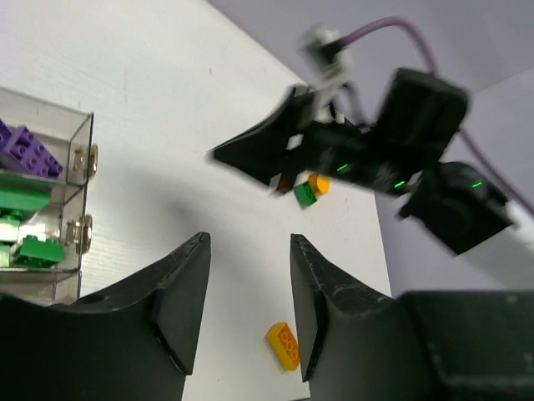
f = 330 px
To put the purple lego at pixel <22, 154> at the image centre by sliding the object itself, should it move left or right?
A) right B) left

A)

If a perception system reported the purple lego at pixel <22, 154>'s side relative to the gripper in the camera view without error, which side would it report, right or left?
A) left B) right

A)

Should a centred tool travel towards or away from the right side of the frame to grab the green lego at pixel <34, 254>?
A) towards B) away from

B)

